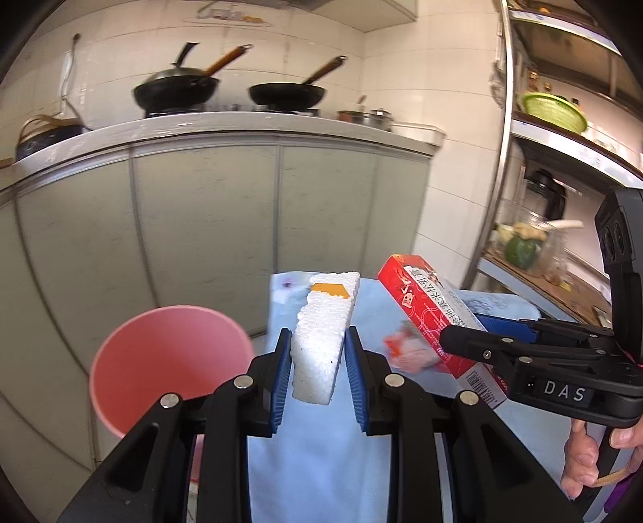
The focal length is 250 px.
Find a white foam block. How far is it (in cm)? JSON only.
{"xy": [323, 334], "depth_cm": 12.1}
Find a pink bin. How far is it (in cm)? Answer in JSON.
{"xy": [160, 362], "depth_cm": 32.2}
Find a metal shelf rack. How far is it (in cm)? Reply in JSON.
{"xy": [502, 160], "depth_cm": 45.1}
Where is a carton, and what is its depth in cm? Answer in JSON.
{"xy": [425, 309], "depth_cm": 15.9}
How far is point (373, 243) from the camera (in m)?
1.027
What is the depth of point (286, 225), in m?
0.748
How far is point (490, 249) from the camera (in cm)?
57.9
